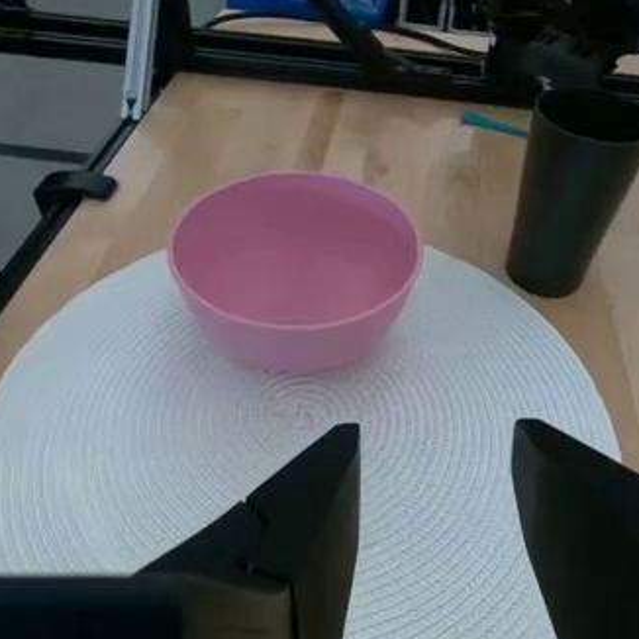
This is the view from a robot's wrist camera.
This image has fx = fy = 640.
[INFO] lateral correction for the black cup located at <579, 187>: right
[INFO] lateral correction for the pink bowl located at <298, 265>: left
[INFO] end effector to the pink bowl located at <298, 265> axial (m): 0.33
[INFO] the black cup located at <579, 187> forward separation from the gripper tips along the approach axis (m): 0.31
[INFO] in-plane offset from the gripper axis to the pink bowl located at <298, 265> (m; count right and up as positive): (-0.06, -0.05)
